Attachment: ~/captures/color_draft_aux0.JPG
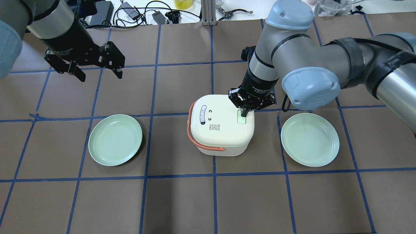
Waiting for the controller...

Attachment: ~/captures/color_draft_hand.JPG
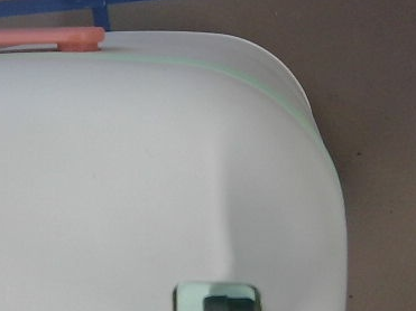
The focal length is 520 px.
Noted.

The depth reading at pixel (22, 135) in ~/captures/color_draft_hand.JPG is six inches.
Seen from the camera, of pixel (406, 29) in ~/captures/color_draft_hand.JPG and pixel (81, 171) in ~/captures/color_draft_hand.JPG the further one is pixel (406, 29) in ~/captures/color_draft_hand.JPG.
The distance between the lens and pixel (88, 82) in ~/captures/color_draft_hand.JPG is six inches.
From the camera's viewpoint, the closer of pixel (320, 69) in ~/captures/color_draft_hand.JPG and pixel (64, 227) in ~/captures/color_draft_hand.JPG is pixel (64, 227) in ~/captures/color_draft_hand.JPG.
